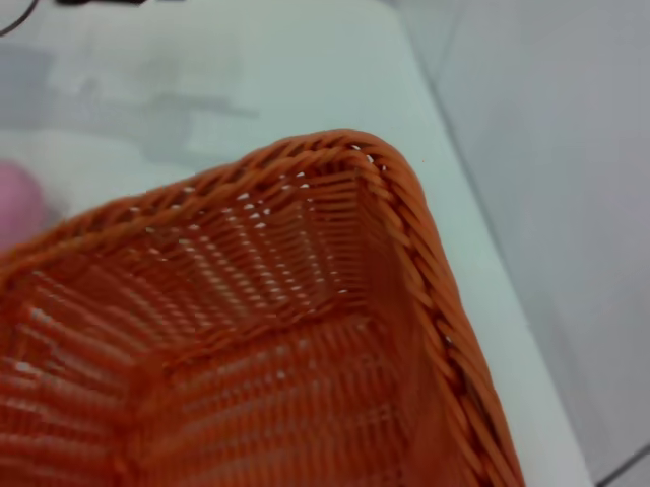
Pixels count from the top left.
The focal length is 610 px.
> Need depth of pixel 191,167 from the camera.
It's roughly 45.5 centimeters from the lens.
